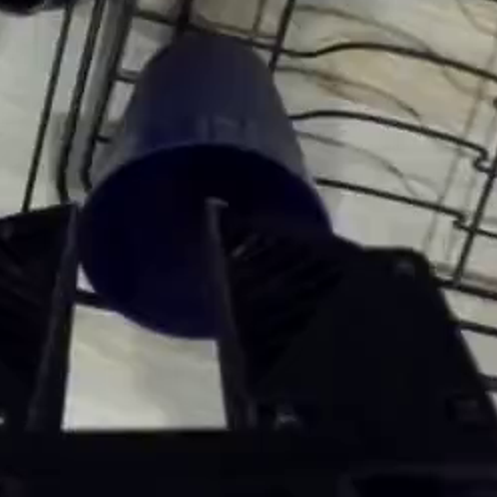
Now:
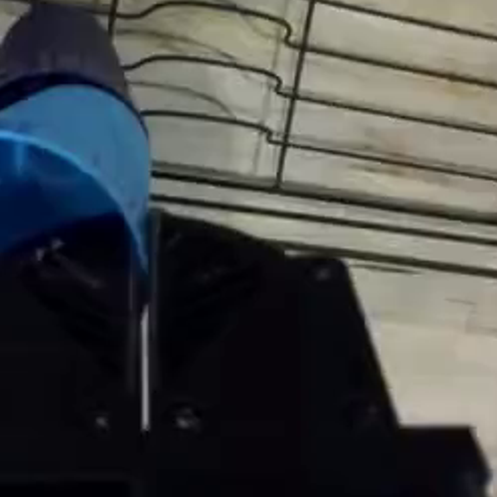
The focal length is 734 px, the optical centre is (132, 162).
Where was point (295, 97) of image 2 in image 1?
[496, 173]
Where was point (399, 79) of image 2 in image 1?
out of view
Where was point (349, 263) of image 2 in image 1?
out of view
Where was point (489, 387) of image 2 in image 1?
out of view
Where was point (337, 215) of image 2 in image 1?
out of view
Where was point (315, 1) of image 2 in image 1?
out of view
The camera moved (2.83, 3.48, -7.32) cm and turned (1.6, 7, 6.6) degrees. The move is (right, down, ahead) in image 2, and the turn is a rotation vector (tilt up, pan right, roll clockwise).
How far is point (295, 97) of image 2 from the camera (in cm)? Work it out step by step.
Same point in image 1: (496, 173)
Lens distortion: small
Without the rotation = (496, 173) rotated by (-1.6, -7, -6.6) degrees = (390, 158)
Shift in x = 390 − 295 = 95 px
Pixels from centre = 390 − 132 = 258 px
Depth = (focal length × move right − pixels from centre × move ahead) ÷ shift = (734 × 2.83 − 258 × (-7.32)) ÷ 95 = (2077.22 − (-1888.56)) ÷ 95 = 3965.78 ÷ 95 = 41.7 cm
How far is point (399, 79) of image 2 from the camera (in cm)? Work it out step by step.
Same point in image 1: out of view, so can't triangulate
Depth ≈ 43.7 cm
